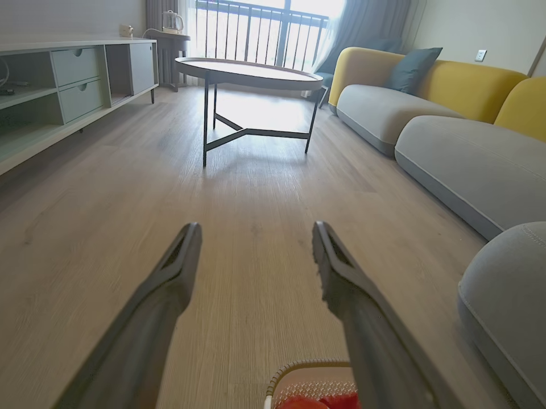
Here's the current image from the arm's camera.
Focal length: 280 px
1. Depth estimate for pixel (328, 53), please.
~3.243 m
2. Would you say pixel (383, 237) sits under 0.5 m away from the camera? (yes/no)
No
